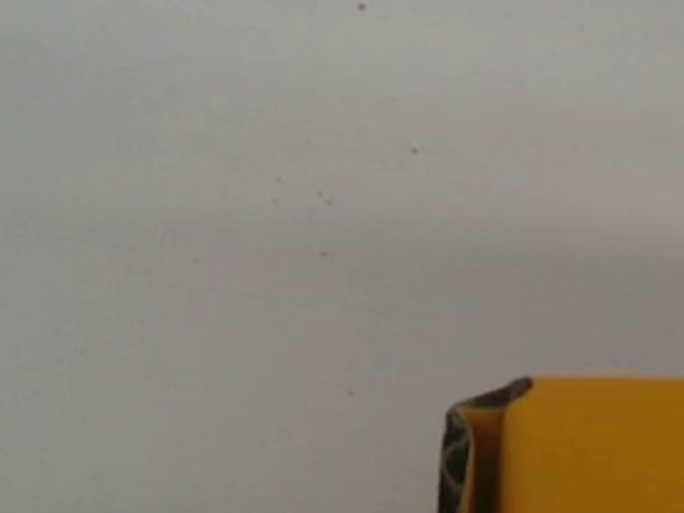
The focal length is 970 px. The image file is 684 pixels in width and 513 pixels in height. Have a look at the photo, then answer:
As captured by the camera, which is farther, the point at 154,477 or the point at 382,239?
the point at 382,239

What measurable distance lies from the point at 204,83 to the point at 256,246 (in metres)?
0.049

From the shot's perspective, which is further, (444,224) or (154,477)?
(444,224)

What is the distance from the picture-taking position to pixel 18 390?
0.621ft

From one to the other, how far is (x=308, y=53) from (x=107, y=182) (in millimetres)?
63

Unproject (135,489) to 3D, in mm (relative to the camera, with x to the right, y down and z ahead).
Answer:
(-38, 43, 180)

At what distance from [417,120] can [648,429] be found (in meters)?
0.182

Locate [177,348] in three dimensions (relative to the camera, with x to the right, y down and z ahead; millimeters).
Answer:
(-33, 19, 199)

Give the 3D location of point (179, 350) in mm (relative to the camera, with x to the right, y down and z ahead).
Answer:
(-32, 19, 198)

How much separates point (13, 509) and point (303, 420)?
55 mm

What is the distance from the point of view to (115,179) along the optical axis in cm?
22.1

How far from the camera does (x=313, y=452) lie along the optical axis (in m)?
0.188

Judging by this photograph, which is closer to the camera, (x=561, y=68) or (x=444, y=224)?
(x=444, y=224)

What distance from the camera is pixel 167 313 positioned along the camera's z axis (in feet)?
0.666

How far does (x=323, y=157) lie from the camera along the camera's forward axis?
233mm

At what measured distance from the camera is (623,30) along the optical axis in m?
0.274

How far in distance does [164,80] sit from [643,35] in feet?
0.432

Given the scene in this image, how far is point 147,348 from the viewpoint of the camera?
7.79 inches

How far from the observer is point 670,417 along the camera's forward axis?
2.66 inches

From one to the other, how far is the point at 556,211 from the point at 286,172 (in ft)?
0.211

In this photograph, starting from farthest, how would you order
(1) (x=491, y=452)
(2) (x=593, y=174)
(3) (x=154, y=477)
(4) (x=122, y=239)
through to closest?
(2) (x=593, y=174) > (4) (x=122, y=239) > (3) (x=154, y=477) > (1) (x=491, y=452)

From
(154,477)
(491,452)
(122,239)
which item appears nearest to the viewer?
(491,452)

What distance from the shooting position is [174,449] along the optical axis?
0.186m
